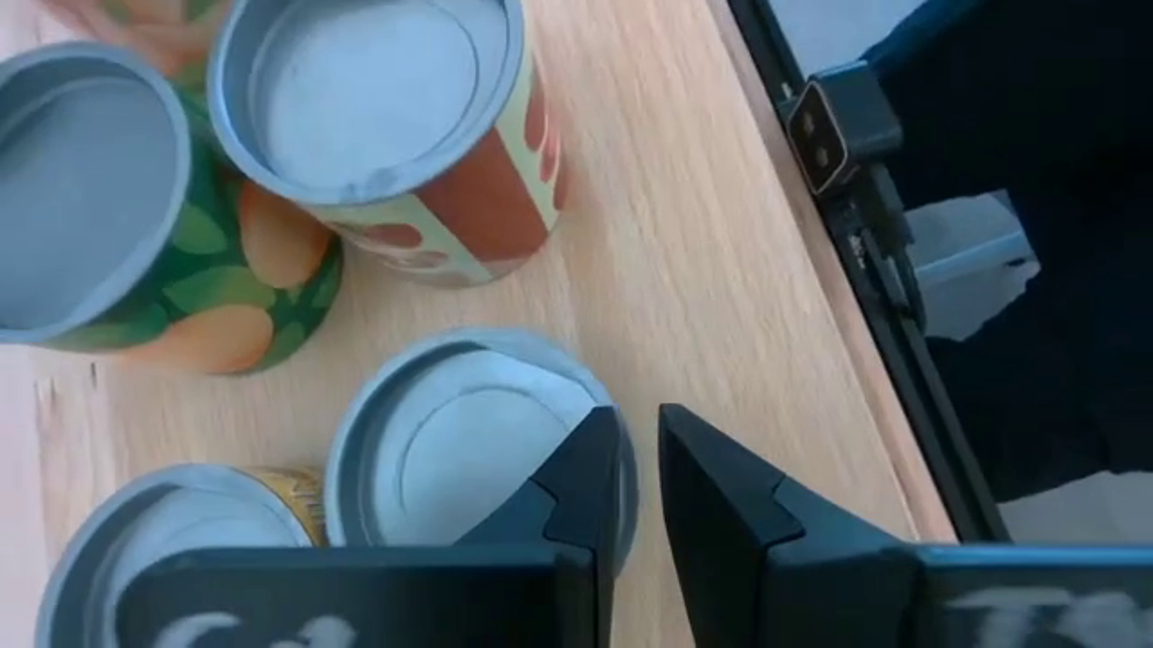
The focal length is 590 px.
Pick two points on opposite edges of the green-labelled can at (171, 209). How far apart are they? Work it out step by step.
Actual size ≈ 6.1 cm
Opposite edges: (171, 87), (171, 366)
Apparent size = 366 - 87 = 279 px
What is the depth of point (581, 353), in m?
0.155
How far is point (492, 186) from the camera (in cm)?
11.9
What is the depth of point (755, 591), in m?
0.061
